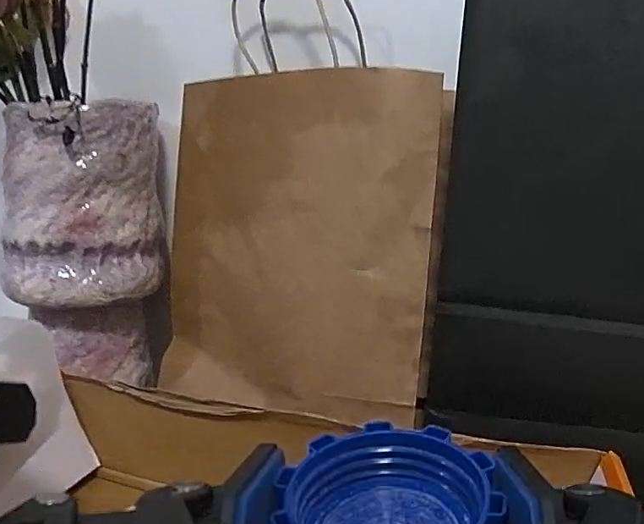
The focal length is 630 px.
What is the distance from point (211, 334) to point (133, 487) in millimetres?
134

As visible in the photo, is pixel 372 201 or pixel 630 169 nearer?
pixel 630 169

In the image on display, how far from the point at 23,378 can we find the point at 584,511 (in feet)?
0.556

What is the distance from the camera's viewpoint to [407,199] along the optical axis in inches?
15.47

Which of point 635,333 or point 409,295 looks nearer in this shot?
point 635,333

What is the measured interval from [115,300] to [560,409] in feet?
1.010

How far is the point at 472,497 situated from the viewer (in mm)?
121

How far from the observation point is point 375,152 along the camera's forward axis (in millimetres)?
396

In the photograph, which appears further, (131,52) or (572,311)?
(131,52)

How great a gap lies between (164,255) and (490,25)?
30.0cm

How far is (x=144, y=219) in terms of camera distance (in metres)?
0.452

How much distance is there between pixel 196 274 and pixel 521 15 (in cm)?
28.6

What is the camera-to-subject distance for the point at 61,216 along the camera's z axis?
41.1 cm

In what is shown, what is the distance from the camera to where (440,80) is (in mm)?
390

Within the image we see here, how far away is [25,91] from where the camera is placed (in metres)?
0.432

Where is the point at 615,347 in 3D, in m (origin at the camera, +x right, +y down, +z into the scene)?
(0.161, 0.046, 0.317)

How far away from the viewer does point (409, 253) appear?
39.1 centimetres

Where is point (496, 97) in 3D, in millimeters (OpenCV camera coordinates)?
(94, -91, 328)

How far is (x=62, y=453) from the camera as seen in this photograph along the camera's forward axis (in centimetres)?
34.3

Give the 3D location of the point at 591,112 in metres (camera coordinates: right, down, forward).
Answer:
(0.144, -0.084, 0.313)

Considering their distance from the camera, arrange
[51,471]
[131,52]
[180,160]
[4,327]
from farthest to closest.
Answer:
[131,52] → [180,160] → [51,471] → [4,327]

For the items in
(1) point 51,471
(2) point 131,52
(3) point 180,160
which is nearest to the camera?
(1) point 51,471

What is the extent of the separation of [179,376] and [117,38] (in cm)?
30.0
